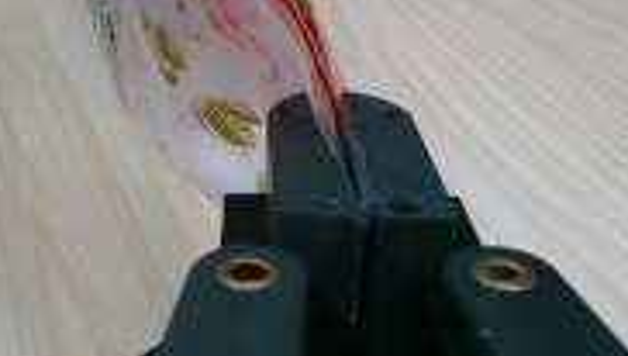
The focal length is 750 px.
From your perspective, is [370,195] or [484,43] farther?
[484,43]

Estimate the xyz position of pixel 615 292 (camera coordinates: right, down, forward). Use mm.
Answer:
(111, 41, 290)

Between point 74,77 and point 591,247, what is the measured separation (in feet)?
0.842

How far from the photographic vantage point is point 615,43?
378 millimetres

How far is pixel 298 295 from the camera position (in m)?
0.071

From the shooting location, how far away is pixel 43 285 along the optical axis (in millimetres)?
300

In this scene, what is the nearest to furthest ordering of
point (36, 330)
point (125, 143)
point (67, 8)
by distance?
point (36, 330) < point (125, 143) < point (67, 8)

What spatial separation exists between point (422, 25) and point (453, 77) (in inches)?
1.67

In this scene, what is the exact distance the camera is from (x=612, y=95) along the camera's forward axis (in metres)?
0.356

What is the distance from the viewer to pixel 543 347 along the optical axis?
0.065 meters

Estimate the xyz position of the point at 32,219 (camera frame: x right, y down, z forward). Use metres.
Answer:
(-0.122, 0.018, 0.321)

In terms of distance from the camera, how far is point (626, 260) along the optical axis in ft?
0.979

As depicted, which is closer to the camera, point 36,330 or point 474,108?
point 36,330

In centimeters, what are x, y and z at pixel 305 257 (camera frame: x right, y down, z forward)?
(-0.1, 0.9, 8.5)

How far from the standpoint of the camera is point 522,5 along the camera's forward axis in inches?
15.81

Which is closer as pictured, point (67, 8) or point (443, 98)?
point (443, 98)

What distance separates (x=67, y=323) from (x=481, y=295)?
248 millimetres

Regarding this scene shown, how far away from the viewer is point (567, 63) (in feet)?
1.218

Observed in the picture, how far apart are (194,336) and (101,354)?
232mm

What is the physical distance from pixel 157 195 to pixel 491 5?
0.677 feet

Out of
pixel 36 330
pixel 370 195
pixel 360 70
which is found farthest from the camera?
pixel 360 70

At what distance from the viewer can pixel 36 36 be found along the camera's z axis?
1.324 ft

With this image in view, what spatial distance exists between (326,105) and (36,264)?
23.3cm
